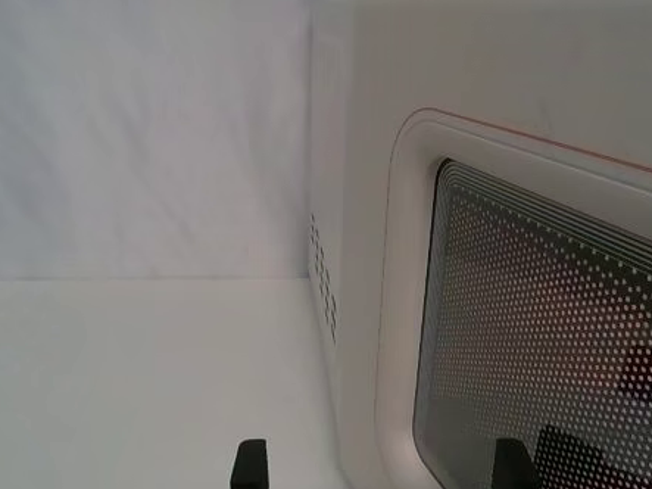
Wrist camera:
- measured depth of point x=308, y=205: 54.8 cm
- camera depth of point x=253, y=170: 53.6 cm
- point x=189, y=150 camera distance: 52.5 cm
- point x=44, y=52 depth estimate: 48.3 cm
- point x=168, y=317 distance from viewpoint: 49.4 cm
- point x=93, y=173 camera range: 52.5 cm
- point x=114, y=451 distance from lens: 34.0 cm
